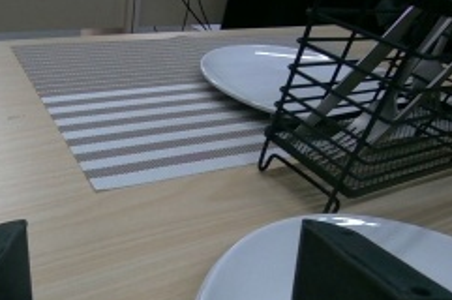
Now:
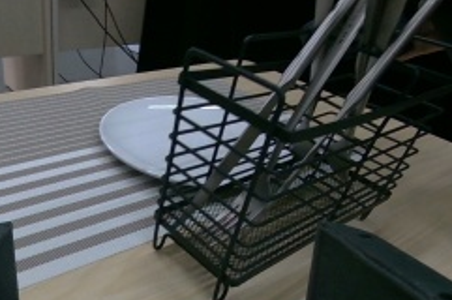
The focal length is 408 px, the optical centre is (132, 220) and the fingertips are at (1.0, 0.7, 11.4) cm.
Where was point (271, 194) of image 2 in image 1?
[398, 113]
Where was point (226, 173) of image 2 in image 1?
[344, 95]
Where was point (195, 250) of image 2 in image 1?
[311, 163]
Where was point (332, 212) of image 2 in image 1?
out of view
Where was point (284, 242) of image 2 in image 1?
[404, 171]
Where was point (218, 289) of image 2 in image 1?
[331, 203]
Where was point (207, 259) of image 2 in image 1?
[324, 171]
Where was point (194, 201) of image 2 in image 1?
[308, 123]
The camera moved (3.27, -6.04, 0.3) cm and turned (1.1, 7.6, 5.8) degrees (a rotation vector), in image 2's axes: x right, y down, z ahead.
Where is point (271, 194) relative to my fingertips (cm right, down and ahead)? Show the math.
In image 1: (398, 113)
Lens distortion: small
Corrected for the turn = (398, 113) rotated by (-1.1, -7.6, -5.8) degrees = (315, 107)
Parallax in y = 107 - 194 = -87 px
Pixels from centre = 107 - 220 = -113 px
Depth = (focal length * move down - pixels from centre * move ahead) / parallax = (408 * (-6.04) - (-113) * 0.3) / (-87) = (-2464.32 - (-33.9)) / (-87) = -2430.42 / (-87) = 27.9 cm
Right of the camera = (x - centre x) * depth / focal length = (271 - 132) * 27.9 / 408 = 9.5 cm
Down from the camera = (y - centre y) * depth / focal length = (194 - 220) * 27.9 / 408 = -1.8 cm
Offset = (right, down, depth) - fingertips = (9.5, -1.8, 27.9) - (1.0, 0.7, 11.4) = (8.5, -2.5, 16.5) cm
If I closed now, would that point be between the fingertips? no
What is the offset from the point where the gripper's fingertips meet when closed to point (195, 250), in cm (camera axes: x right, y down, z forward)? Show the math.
In image 1: (311, 163)
Lens distortion: small
Corrected for the turn = (311, 163) rotated by (-1.1, -7.6, -5.8) degrees = (244, 159)
Parallax in y = 159 - 250 = -91 px
Pixels from centre = 159 - 220 = -61 px
Depth = (focal length * move down - pixels from centre * move ahead) / parallax = (408 * (-6.04) - (-61) * 0.3) / (-91) = (-2464.32 - (-18.3)) / (-91) = -2446.02 / (-91) = 26.9 cm
Right of the camera = (x - centre x) * depth / focal length = (195 - 132) * 26.9 / 408 = 4.2 cm
Down from the camera = (y - centre y) * depth / focal length = (250 - 220) * 26.9 / 408 = 2.0 cm
Offset = (right, down, depth) - fingertips = (4.2, 2.0, 26.9) - (1.0, 0.7, 11.4) = (3.2, 1.3, 15.5) cm
If I closed now, would that point be between the fingertips? no
